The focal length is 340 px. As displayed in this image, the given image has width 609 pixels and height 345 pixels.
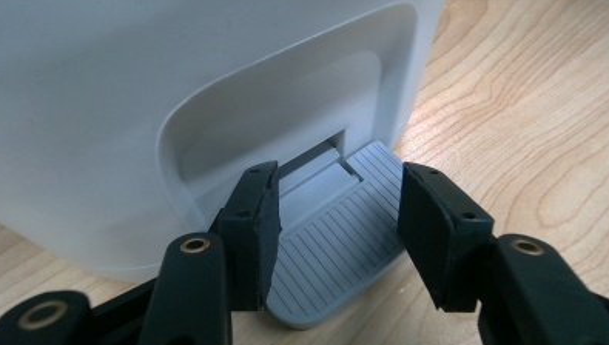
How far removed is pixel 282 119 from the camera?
0.09 m

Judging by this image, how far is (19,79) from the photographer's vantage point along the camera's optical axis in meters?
0.05

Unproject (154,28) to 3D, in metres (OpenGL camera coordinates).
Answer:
(-0.022, 0.021, -0.049)

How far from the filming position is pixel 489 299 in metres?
0.06

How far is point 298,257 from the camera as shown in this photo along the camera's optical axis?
9.6 cm

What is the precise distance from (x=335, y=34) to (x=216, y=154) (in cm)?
4.0

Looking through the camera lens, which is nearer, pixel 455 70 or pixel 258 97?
pixel 258 97

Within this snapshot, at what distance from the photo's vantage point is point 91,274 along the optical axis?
12.1 cm

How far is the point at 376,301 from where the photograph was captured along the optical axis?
0.357 ft

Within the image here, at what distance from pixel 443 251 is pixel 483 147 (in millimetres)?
95

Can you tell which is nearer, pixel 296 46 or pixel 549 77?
pixel 296 46

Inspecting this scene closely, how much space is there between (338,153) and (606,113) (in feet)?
0.45

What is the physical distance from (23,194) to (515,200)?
150mm

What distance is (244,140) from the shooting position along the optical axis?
8.8 cm

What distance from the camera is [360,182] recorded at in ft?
0.36

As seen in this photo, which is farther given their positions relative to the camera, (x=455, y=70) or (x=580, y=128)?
(x=455, y=70)

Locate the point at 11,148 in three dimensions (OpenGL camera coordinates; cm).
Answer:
(-4.7, 0.4, -5.4)
